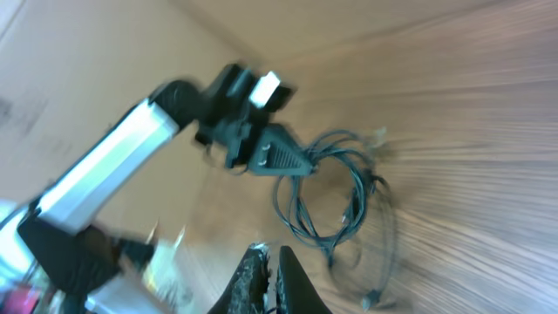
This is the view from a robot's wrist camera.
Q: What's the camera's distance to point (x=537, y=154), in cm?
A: 34.4cm
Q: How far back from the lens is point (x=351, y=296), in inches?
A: 17.7in
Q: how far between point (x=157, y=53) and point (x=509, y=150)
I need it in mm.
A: 952mm
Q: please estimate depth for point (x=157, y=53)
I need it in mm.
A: 926mm
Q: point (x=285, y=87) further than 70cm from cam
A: No
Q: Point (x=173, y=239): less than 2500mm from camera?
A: Yes
